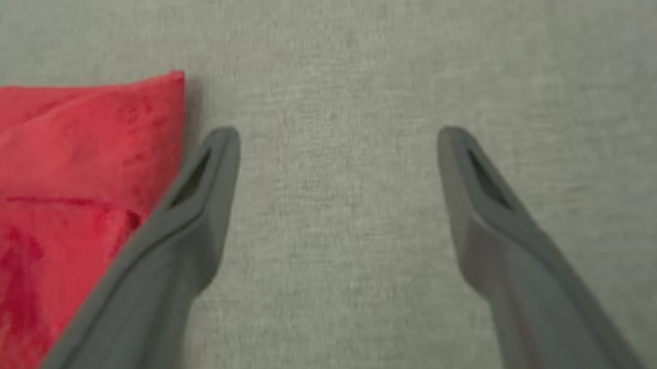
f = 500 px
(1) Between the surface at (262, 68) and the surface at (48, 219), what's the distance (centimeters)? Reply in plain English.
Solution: The surface at (262, 68) and the surface at (48, 219) sit about 11.2 cm from each other.
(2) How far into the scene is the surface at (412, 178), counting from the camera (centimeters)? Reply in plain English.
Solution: The depth of the surface at (412, 178) is 19.2 cm.
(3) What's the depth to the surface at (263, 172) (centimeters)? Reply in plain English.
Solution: In camera coordinates, the surface at (263, 172) has a depth of 21.1 cm.
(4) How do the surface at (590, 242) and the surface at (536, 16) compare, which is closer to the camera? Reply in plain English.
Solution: Between the surface at (590, 242) and the surface at (536, 16), the lens is nearest to the surface at (590, 242).
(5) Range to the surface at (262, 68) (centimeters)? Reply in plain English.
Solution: Along the camera's viewing axis, the surface at (262, 68) is 22.7 cm out.
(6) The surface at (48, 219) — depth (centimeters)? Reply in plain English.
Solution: The z-distance from the camera to the surface at (48, 219) is 21.3 cm.
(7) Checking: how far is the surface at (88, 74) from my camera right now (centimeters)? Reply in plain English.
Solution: Looking through the camera, the surface at (88, 74) is about 26.4 cm away.
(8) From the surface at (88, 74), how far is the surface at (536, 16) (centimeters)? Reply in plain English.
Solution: The 3D distance between the surface at (88, 74) and the surface at (536, 16) comes to 22.6 cm.
